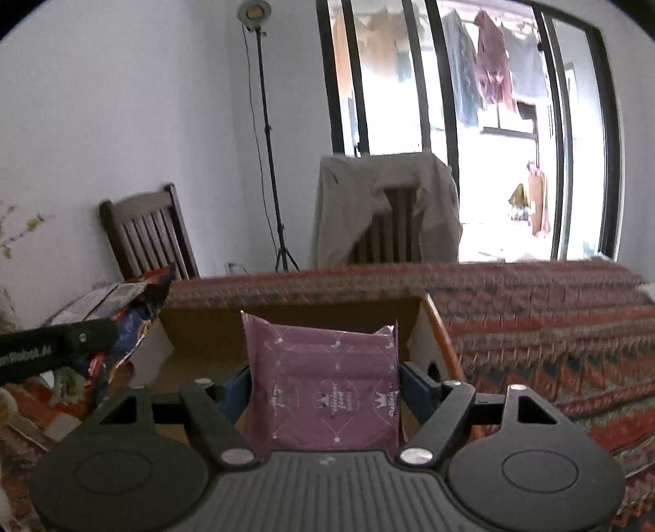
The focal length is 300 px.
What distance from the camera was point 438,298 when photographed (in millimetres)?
444

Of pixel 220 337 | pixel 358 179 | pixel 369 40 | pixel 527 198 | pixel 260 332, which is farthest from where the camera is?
pixel 527 198

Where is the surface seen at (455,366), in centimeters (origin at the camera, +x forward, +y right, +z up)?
(19.8, 9.0, -4.9)

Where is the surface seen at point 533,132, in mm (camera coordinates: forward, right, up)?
(2727, 2529, 2022)

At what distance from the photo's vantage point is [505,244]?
2.92 metres

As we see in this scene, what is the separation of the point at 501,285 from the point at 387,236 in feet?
2.22

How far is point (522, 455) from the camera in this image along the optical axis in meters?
0.05

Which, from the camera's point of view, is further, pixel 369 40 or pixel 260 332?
pixel 369 40

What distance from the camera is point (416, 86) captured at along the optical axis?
1556mm

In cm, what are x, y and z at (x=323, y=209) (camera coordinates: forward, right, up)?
(109.5, -1.8, 31.7)

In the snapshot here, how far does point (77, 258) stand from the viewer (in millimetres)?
614

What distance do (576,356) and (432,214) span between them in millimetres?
820

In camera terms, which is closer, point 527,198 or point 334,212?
point 334,212

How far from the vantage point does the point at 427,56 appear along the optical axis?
146.0 centimetres

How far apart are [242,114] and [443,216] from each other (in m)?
1.37

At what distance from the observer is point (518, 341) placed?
1.048 feet

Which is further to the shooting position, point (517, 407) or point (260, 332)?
point (260, 332)

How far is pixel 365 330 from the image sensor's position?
327 mm

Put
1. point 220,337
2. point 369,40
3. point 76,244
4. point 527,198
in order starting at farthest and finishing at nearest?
point 527,198 → point 369,40 → point 76,244 → point 220,337

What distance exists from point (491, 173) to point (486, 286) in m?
3.36

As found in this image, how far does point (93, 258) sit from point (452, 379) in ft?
3.01

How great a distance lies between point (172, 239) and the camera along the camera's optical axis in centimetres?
103.6

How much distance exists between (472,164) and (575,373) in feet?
11.24
